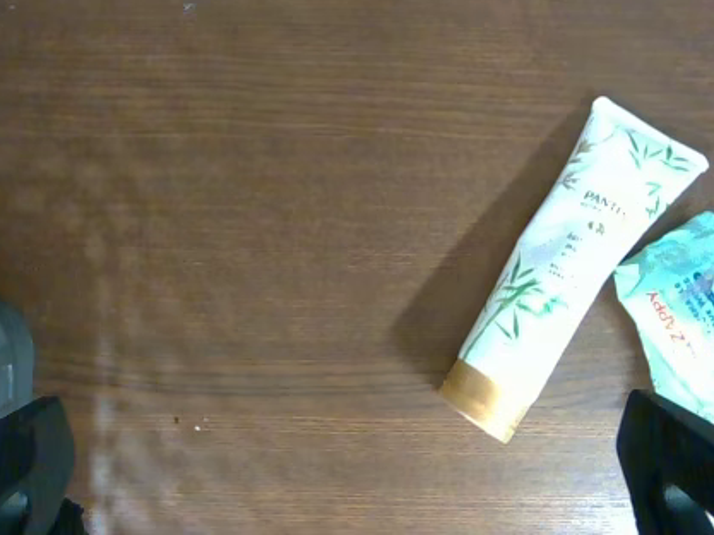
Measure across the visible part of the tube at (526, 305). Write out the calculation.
Real span ≈ 21.1 cm
Endpoints: (453, 406), (655, 128)
Span in pixels = √((655 − 453)² + (406 − 128)²) = 344 px
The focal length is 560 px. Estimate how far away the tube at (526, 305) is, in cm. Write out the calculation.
Depth = focal length × real span ÷ span in pixels = 560 × 21.1 ÷ 344 = 34.3 cm
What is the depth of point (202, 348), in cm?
35.1
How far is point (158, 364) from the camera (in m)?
0.35
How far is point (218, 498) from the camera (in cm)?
34.9
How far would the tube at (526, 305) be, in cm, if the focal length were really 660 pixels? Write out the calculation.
Depth = focal length × real span ÷ span in pixels = 660 × 21.1 ÷ 344 = 40.5 cm
